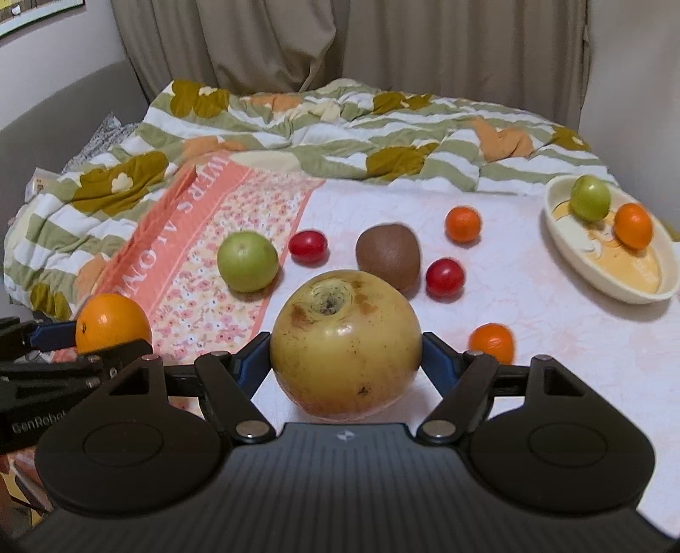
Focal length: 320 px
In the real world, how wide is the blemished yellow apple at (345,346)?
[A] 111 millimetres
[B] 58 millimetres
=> B
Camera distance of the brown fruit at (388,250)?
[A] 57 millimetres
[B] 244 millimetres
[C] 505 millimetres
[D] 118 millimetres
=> B
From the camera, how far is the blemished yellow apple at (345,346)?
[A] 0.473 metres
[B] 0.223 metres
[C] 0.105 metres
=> C
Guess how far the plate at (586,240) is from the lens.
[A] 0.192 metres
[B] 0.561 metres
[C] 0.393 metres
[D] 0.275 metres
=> D
